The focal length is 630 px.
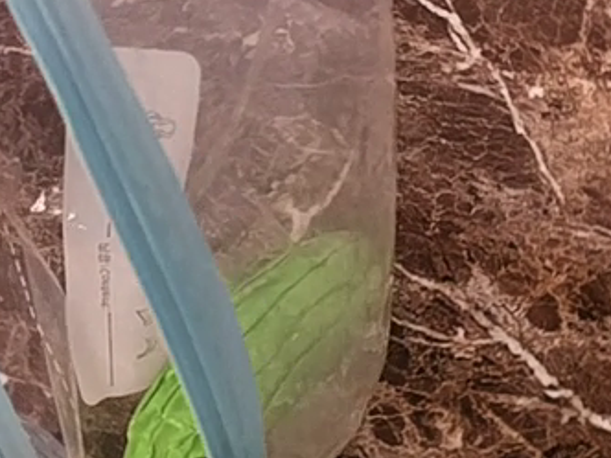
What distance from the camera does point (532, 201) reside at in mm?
288

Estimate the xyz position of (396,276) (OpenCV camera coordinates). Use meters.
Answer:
(0.042, 0.022, 0.289)

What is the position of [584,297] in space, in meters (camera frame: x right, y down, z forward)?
(0.126, 0.033, 0.266)

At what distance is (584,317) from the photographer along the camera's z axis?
26.3 cm

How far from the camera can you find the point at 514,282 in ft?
0.906

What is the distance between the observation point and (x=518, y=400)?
257 mm

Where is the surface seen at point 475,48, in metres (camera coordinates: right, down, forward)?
(0.094, -0.097, 0.327)

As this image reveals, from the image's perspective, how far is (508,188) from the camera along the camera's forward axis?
0.293 m

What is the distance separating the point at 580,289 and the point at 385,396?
0.328 feet

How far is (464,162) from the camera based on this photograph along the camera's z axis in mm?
304

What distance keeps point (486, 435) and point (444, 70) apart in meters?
0.187

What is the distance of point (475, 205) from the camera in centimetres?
29.4

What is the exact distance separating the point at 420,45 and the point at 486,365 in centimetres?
17.6

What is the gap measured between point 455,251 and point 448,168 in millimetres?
43

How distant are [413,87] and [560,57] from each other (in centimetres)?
8.4

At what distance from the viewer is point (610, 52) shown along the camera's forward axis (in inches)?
12.16

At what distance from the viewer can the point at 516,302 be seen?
0.273 m
